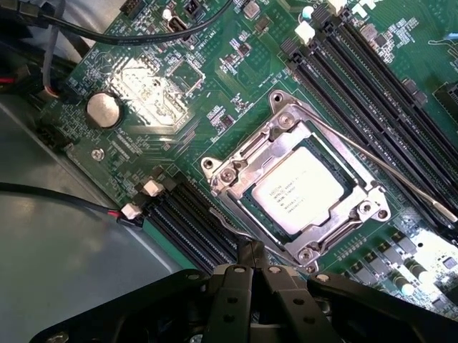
estimated width of the cpu seen at [300, 192]:
0.043m
distance camera to the thin retention lever seen at [387, 167]:
0.161m
measured distance the thin retention lever seen at [387, 167] to the motherboard seen at [179, 93]:
0.128m
